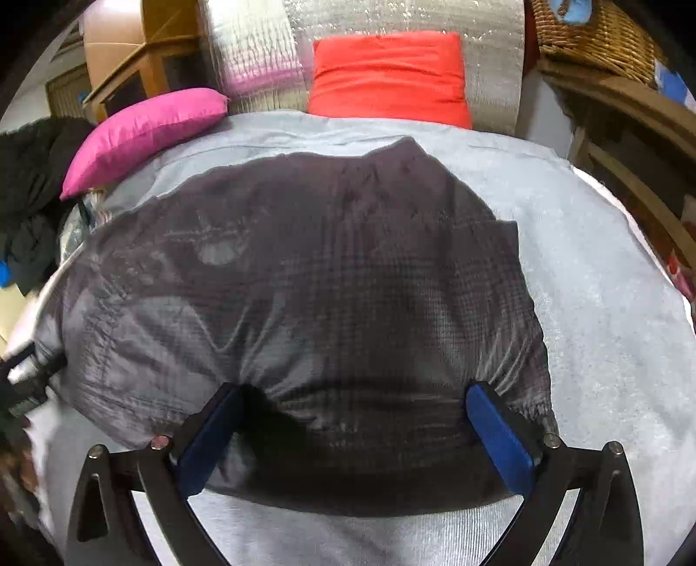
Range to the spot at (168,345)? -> It's 12.0 centimeters away.
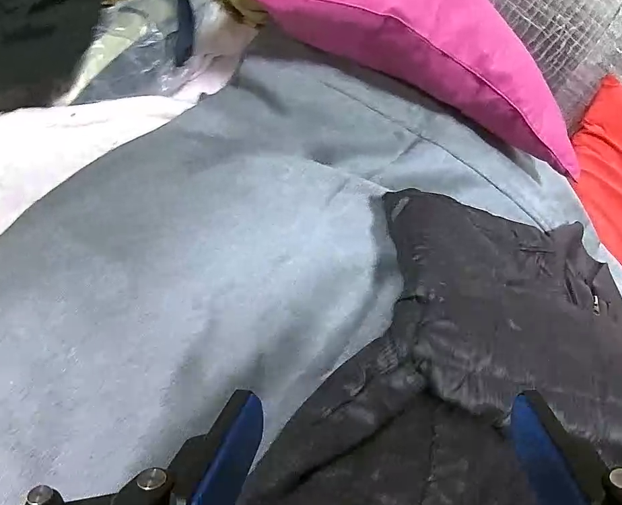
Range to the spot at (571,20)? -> It's 67.4 centimeters away.
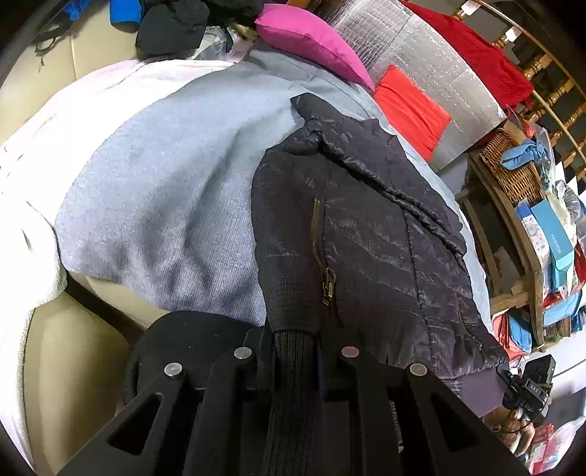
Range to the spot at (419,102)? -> It's 76.1 centimeters away.
